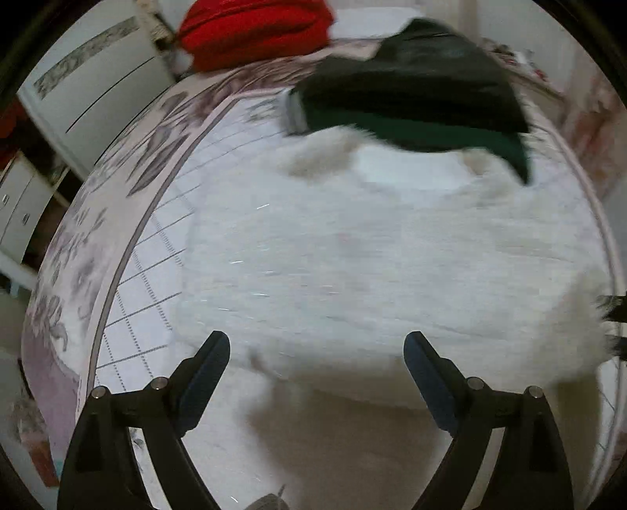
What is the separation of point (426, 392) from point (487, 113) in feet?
1.022

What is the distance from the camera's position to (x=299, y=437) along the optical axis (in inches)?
6.21

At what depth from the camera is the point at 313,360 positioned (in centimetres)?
18.6

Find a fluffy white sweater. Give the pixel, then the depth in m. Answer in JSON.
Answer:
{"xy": [372, 255], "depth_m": 0.218}

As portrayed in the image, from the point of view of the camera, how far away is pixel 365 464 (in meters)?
0.139

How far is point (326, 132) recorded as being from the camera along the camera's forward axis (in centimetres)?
24.5

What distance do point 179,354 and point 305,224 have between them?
7.44 inches

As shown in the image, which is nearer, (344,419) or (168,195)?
(344,419)

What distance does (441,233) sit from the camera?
0.216 m

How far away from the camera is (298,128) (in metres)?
0.322

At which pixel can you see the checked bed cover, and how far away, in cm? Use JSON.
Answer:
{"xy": [149, 283], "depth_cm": 25.2}

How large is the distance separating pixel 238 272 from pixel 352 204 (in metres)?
0.138

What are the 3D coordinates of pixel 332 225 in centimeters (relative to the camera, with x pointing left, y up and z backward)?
(-1.7, 4.0, -23.9)

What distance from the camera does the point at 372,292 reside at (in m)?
0.203

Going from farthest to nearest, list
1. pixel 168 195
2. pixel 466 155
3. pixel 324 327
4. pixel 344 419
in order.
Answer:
pixel 168 195 → pixel 466 155 → pixel 324 327 → pixel 344 419

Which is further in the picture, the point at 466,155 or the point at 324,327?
the point at 466,155

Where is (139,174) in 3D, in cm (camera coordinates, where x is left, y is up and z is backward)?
(38.1, 19.7, -38.8)

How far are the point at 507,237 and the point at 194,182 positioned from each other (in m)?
0.427

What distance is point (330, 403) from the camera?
0.551 ft

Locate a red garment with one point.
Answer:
(255, 31)
